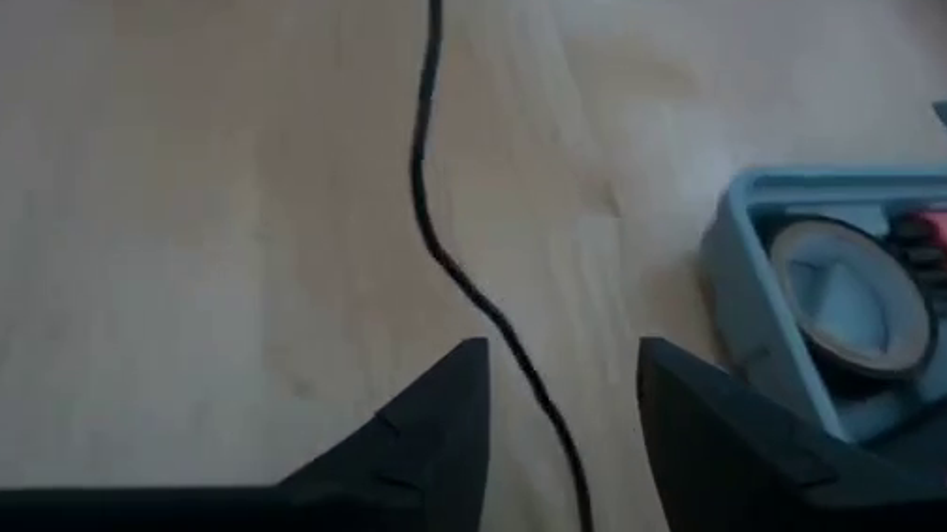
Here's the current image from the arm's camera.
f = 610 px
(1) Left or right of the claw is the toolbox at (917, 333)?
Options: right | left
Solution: right
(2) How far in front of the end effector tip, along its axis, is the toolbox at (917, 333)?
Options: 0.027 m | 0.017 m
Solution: 0.027 m
